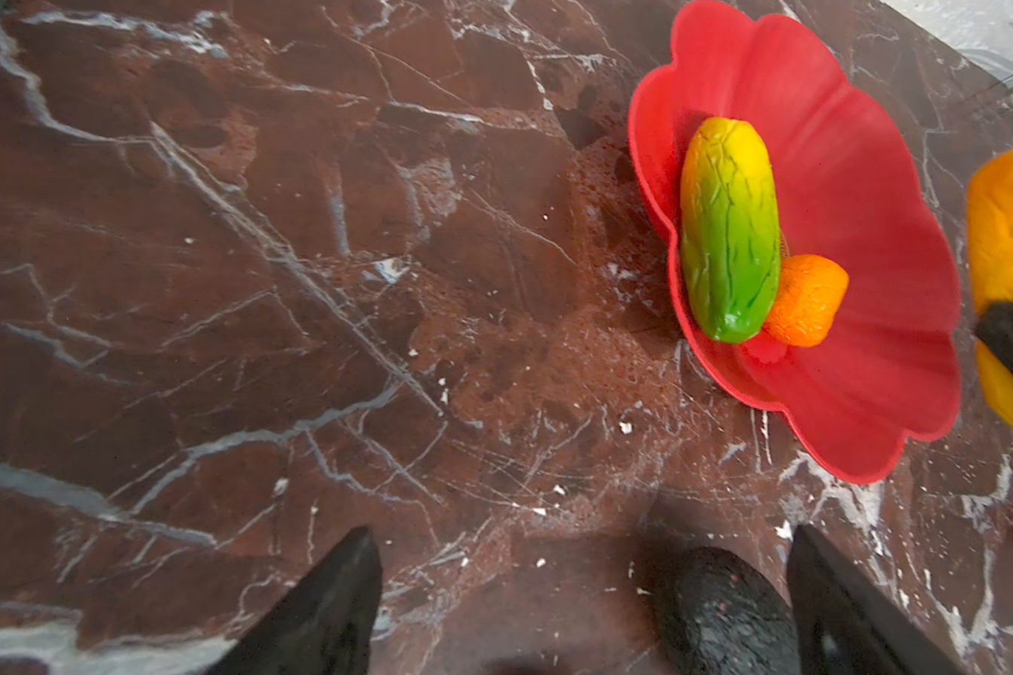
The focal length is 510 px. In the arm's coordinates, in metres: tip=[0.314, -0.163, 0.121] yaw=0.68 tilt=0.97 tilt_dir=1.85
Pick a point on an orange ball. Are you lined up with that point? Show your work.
Orange ball: at (814, 278)
Where the gripper would land if lowered vertically: (422, 528)
Gap right in the image ≈ 0.177 m
Gap up in the image ≈ 0.106 m
Image right, in the arm's axes = (cos(yaw), sin(yaw)) = (cos(0.68), sin(0.68)) = (0.778, 0.629)
Image up, in the arm's axes = (-sin(yaw), cos(yaw)) = (-0.629, 0.778)
Move = gap right × image right + gap up × image up = 0.177 × (0.778, 0.629) + 0.106 × (-0.629, 0.778) = (0.071, 0.194) m
Target = tip + move = (0.314, -0.163) + (0.071, 0.194) = (0.385, 0.031) m
Length of the move = √(0.071² + 0.194²) = 0.207 m
Lined up (within 0.02 m)? 0.207 ≥ 0.02, so no
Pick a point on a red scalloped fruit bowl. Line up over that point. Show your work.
Red scalloped fruit bowl: at (865, 392)
Where the gripper would land if lowered vertically: (422, 528)
Gap right in the image ≈ 0.235 m
Gap up in the image ≈ 0.060 m
Image right, in the arm's axes = (cos(yaw), sin(yaw)) = (cos(0.68), sin(0.68)) = (0.778, 0.629)
Image up, in the arm's axes = (-sin(yaw), cos(yaw)) = (-0.629, 0.778)
Move = gap right × image right + gap up × image up = 0.235 × (0.778, 0.629) + 0.060 × (-0.629, 0.778) = (0.145, 0.194) m
Target = tip + move = (0.314, -0.163) + (0.145, 0.194) = (0.459, 0.031) m
Length of the move = √(0.145² + 0.194²) = 0.242 m
Lined up already (within 0.02 m)? 0.242 ≥ 0.02, so no
